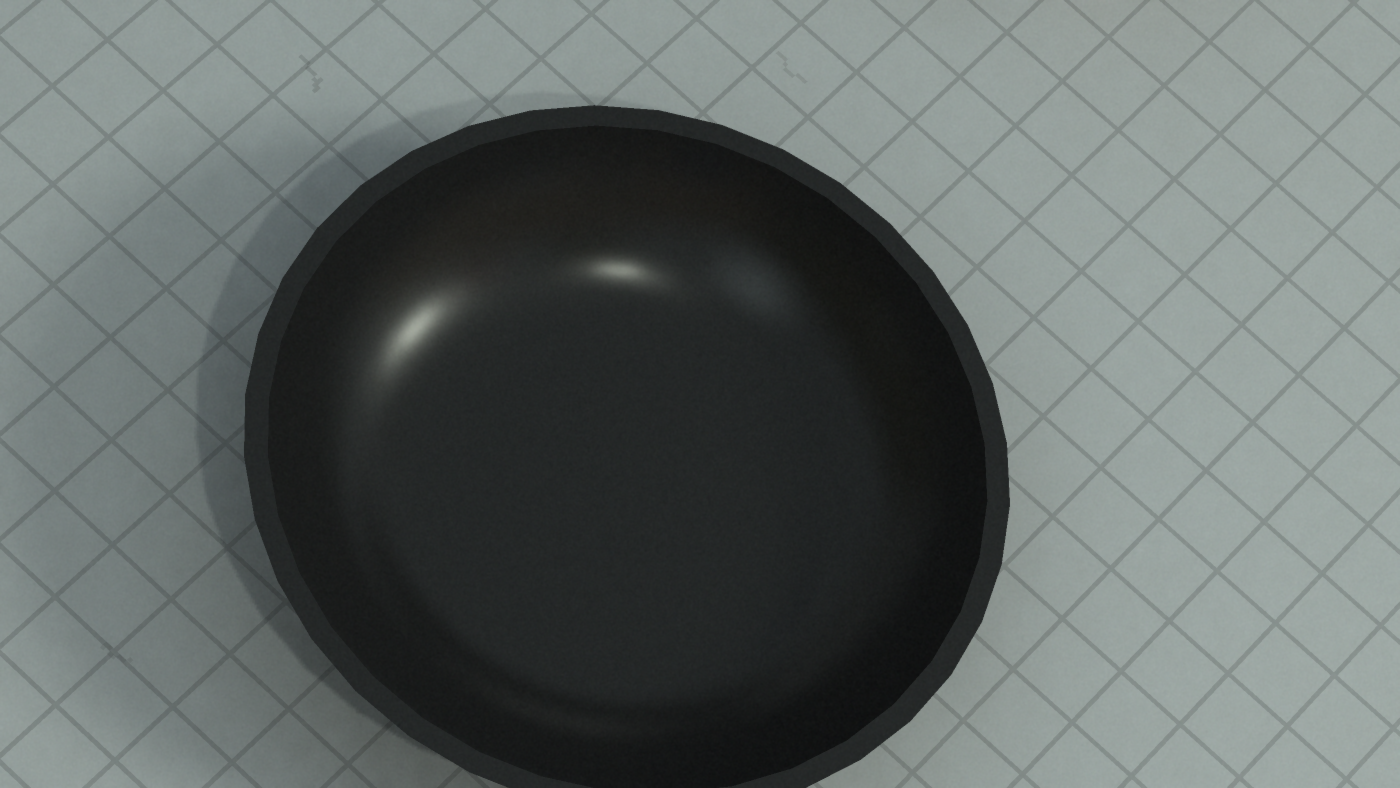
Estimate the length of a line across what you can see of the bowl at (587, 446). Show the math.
Physical span ≈ 9.8 cm
Edges: (244, 446), (1006, 446)
Apparent span = 1006 − 244 = 762 px
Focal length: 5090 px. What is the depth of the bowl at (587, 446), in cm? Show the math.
Distance = focal length × physical span ÷ apparent span = 5090 × 9.8 ÷ 762 = 65.5 cm
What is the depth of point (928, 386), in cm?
66.4
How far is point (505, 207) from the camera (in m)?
0.67
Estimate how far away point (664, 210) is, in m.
0.67
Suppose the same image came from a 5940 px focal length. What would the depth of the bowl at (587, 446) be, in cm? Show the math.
Distance = focal length × physical span ÷ apparent span = 5940 × 9.8 ÷ 762 = 76.4 cm
